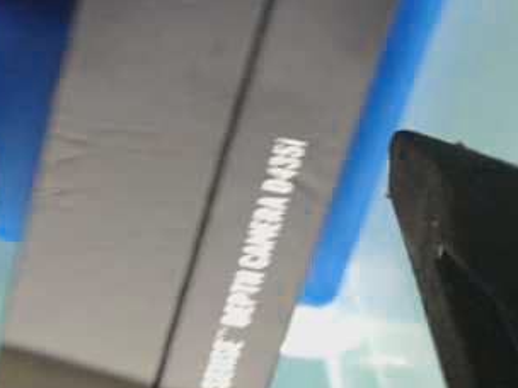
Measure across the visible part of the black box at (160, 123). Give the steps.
Real span ≈ 5.1 cm
Endpoints: (56, 97), (338, 168)
Apparent span = √((338 - 56)² + (168 - 97)²) = 291 px
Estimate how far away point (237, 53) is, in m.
0.186
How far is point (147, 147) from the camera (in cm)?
19.3
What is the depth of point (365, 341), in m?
0.281
